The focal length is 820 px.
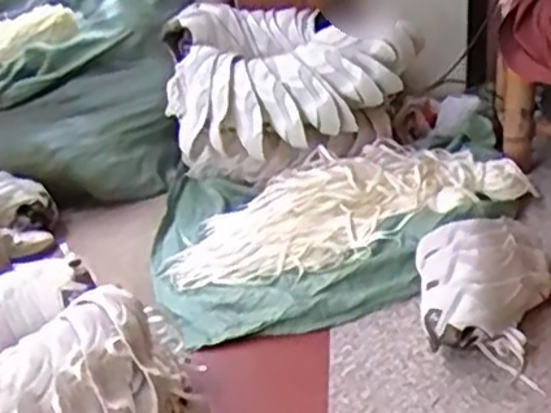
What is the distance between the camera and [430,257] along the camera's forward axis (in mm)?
1258

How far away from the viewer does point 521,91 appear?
1.525 meters

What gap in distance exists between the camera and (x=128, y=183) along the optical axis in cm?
181.9

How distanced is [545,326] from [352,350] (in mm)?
299

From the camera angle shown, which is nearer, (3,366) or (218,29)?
(3,366)

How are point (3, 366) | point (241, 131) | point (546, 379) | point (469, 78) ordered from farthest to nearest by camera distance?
point (469, 78) > point (241, 131) > point (546, 379) > point (3, 366)

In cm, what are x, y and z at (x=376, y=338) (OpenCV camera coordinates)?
(15.8, 20.7, 128.1)

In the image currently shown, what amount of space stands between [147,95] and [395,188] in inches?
23.60

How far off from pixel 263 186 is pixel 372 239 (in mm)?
263

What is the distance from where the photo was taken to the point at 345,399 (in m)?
1.191

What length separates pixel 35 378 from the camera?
1.006m

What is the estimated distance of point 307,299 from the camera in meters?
1.354

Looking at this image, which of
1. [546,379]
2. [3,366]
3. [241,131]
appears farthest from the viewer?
[241,131]

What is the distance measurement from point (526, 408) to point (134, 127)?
1032 mm

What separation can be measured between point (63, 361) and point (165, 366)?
17.1cm

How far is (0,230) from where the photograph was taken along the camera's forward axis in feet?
5.782

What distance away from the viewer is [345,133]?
1512mm

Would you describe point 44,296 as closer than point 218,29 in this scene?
Yes

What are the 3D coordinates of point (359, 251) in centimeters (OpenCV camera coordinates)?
(14.7, 7.8, 143.2)

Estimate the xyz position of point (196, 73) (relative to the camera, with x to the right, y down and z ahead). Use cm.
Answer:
(-14.3, -24.3, 151.2)

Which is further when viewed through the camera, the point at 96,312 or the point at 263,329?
the point at 263,329

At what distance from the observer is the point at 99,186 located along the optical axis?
1849 mm

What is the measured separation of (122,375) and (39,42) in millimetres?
1059
